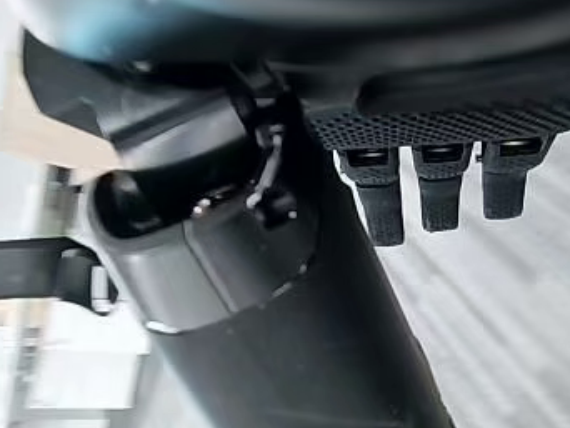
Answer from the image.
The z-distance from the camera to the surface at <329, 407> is 72 millimetres.
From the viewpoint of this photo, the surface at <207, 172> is 66 millimetres away.
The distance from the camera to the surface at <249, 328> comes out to 69 millimetres.
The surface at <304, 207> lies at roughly 66 millimetres from the camera.
